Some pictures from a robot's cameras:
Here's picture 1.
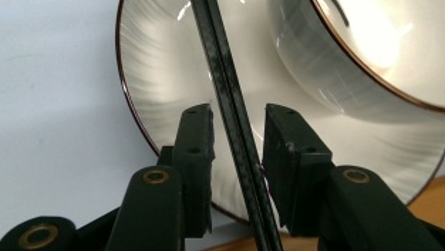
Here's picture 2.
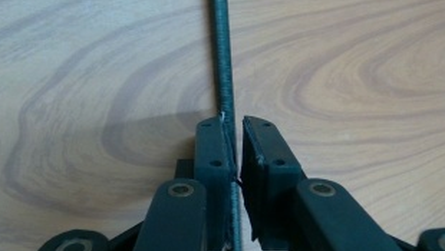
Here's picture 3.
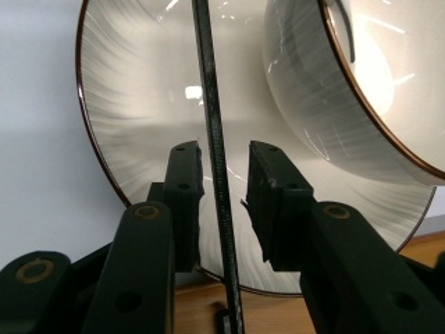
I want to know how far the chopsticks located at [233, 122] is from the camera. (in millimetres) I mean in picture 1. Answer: 111
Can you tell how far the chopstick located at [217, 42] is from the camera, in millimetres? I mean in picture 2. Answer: 116
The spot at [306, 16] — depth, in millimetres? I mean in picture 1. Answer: 110
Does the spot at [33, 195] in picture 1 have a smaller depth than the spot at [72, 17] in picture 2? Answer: No.
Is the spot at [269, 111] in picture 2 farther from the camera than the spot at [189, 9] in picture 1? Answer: No.
